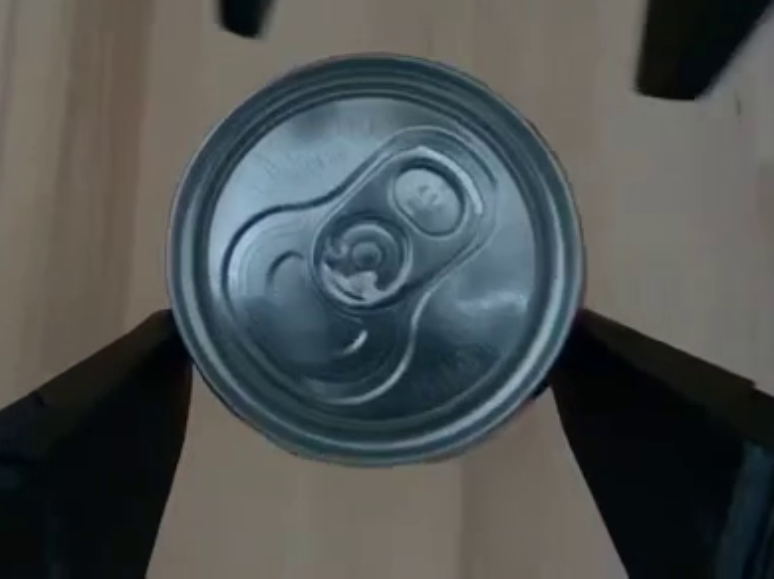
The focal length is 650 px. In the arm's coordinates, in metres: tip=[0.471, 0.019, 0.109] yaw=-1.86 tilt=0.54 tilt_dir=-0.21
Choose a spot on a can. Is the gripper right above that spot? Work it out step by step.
Can: at (374, 260)
Where the gripper would land: (361, 340)
Gap right in the picture ≈ 0.001 m
Gap up in the picture ≈ 0.011 m
Picture right, in the arm's axes = (cos(yaw), sin(yaw)) = (cos(-1.86), sin(-1.86)) = (-0.285, -0.958)
Picture up, in the arm's axes = (-sin(yaw), cos(yaw)) = (0.958, -0.285)
Move = gap right × picture right + gap up × picture up = 0.001 × (-0.285, -0.958) + 0.011 × (0.958, -0.285) = (0.010, -0.004) m
New position = tip + move = (0.471, 0.019) + (0.010, -0.004) = (0.481, 0.015) m
Length of the move = √(0.010² + (-0.004)²) = 0.011 m
Lined up (within 0.02 m)? 0.011 < 0.02, so yes
